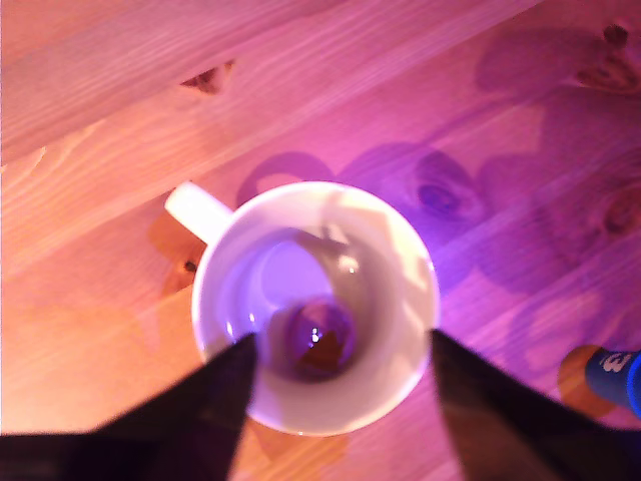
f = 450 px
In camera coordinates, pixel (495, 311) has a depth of 23.8 centimeters.
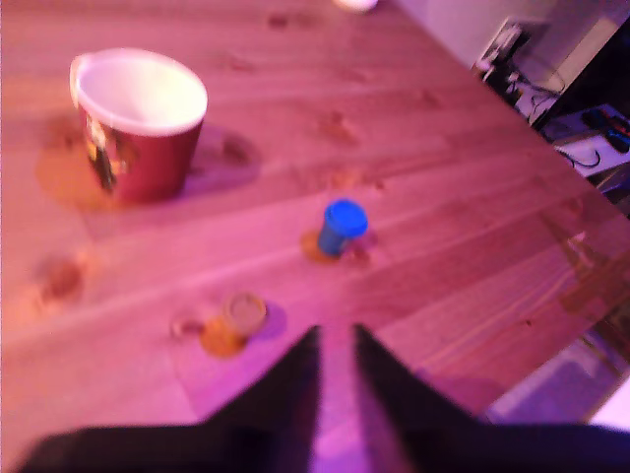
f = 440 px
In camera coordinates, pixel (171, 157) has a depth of 30.5 centimeters.
